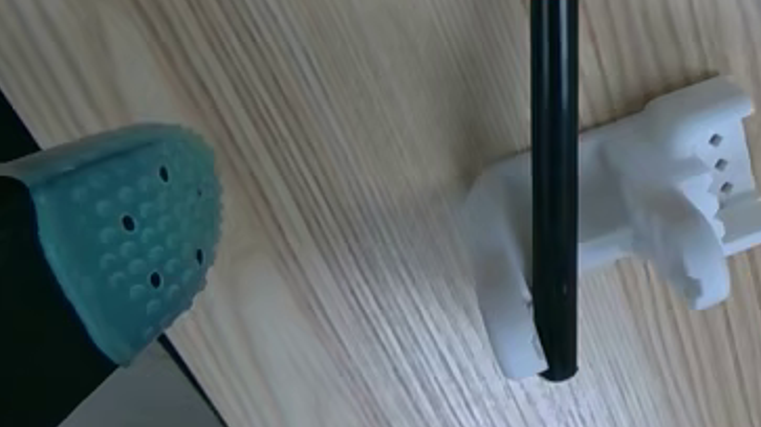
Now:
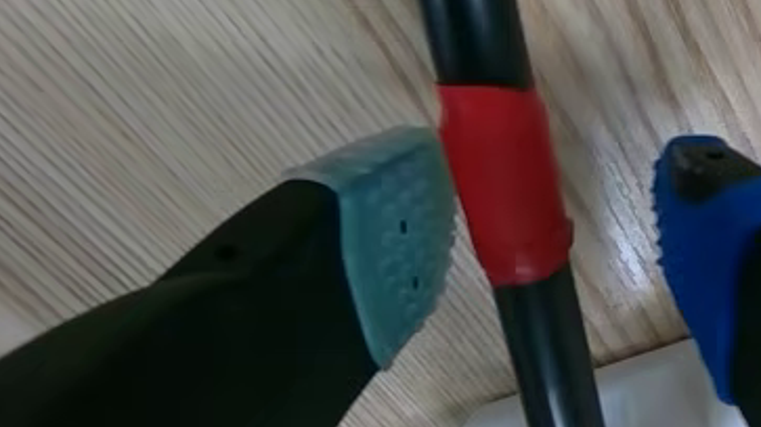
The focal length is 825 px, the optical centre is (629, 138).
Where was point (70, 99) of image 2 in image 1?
out of view
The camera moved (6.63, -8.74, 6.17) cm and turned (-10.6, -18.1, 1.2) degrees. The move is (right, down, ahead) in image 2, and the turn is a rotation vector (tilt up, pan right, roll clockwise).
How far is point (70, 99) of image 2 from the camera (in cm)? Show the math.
Same point in image 1: out of view, so can't triangulate
Depth by eye: about 13.4 cm
